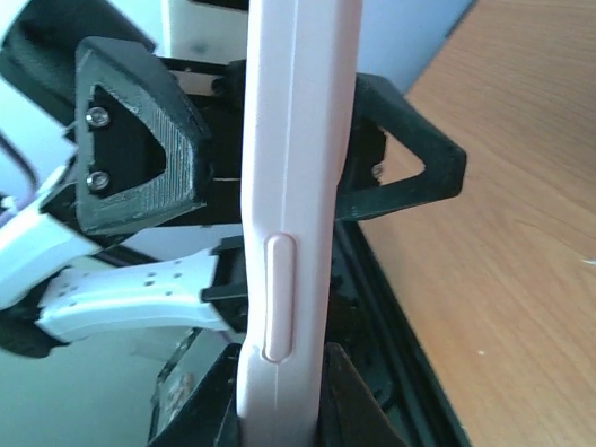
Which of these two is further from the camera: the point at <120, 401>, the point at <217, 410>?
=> The point at <120, 401>
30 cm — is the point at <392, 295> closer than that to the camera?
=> No
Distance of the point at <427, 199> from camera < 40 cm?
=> Yes
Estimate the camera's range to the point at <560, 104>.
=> About 35.2 cm
